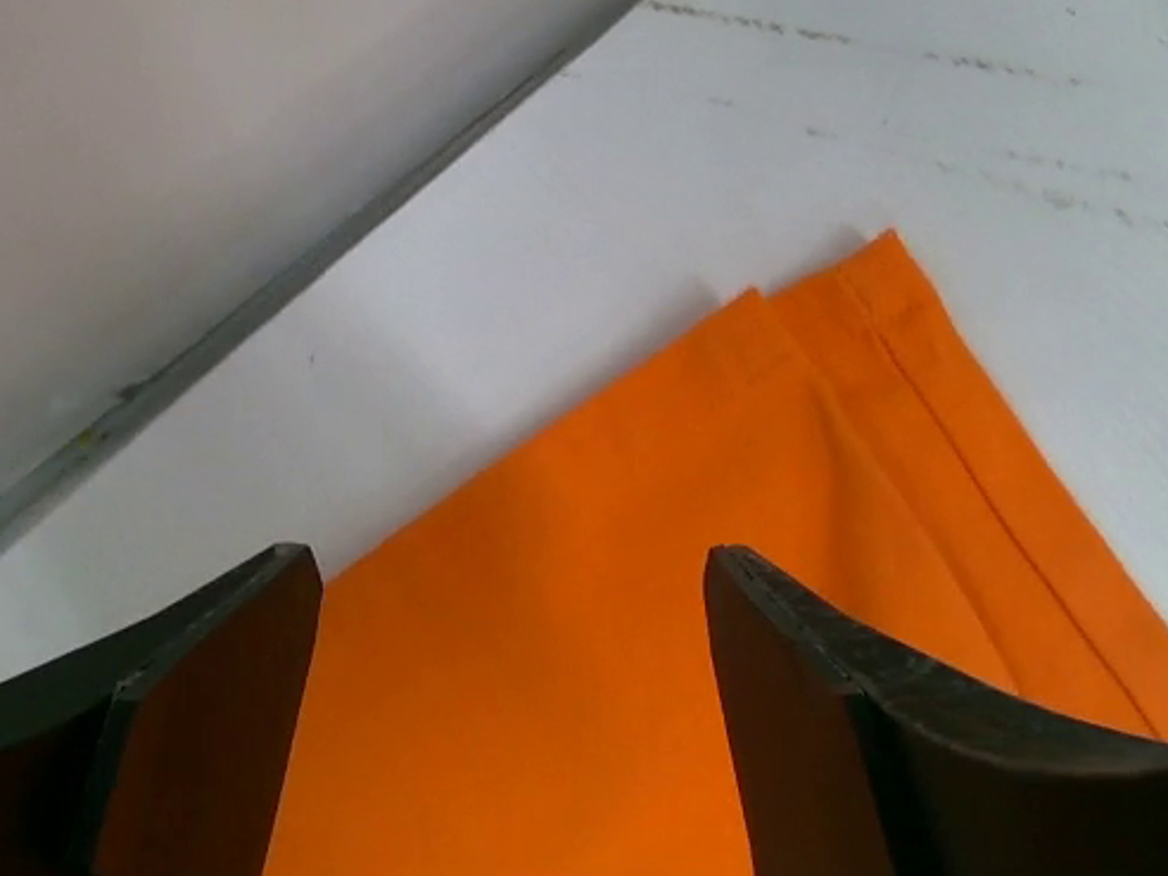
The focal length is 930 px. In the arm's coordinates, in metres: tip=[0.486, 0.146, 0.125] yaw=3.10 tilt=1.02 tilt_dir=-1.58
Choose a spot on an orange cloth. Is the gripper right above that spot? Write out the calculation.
Orange cloth: at (511, 834)
Where the gripper would land: (536, 569)
Offset right in the picture ≈ -0.007 m
Offset up in the picture ≈ -0.068 m
Picture right, in the arm's axes = (cos(yaw), sin(yaw)) = (cos(3.10), sin(3.10)) = (-0.999, 0.042)
Picture up, in the arm's axes = (-sin(yaw), cos(yaw)) = (-0.042, -0.999)
Move = offset right × picture right + offset up × picture up = -0.007 × (-0.999, 0.042) + (-0.068) × (-0.042, -0.999) = (0.010, 0.068) m
New position = tip + move = (0.486, 0.146) + (0.010, 0.068) = (0.496, 0.214) m
Length of the move = √(0.010² + 0.068²) = 0.069 m
Lined up (within 0.02 m)? 0.069 ≥ 0.02, so no
